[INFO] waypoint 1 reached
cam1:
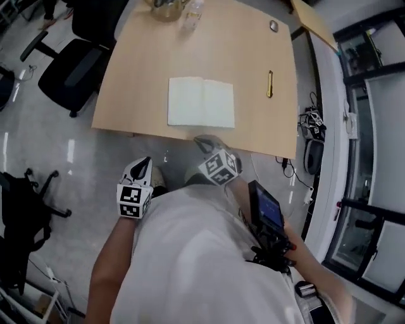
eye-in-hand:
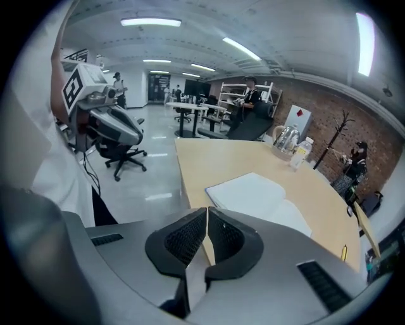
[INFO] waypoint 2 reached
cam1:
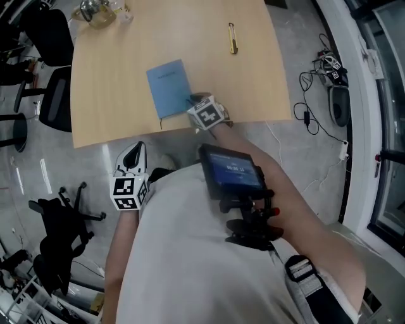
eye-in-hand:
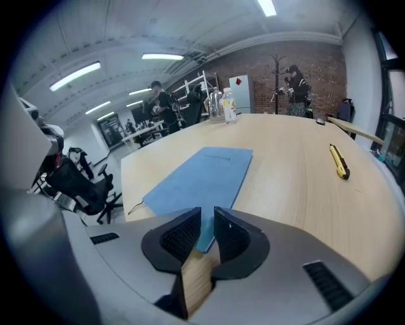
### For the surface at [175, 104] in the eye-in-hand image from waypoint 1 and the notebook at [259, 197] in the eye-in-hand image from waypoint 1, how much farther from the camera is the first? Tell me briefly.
It's 1.69 m deeper.

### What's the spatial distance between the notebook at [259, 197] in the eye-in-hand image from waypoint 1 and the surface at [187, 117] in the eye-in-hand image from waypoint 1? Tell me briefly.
Looks like 3.76 m.

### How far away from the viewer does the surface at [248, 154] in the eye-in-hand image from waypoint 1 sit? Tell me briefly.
0.48 m or so.

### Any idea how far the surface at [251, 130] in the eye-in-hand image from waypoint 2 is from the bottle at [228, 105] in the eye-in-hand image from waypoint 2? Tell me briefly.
Around 0.20 m, point to point.

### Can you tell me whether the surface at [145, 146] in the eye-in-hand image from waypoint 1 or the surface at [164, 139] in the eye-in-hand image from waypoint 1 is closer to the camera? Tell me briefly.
That would be the surface at [145, 146] in the eye-in-hand image from waypoint 1.

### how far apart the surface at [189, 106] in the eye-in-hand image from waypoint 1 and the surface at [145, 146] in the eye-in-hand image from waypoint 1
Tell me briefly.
1.21 m or so.

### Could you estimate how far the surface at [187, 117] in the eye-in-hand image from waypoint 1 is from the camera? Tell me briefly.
Depth: 3.45 m.

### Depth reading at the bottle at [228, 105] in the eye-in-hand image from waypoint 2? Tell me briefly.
Looks like 0.45 m.

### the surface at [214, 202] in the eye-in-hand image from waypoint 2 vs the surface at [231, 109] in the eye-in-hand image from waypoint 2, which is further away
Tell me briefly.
The surface at [231, 109] in the eye-in-hand image from waypoint 2, by depth.

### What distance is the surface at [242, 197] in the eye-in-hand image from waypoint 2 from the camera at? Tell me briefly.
I'd say 0.13 m.

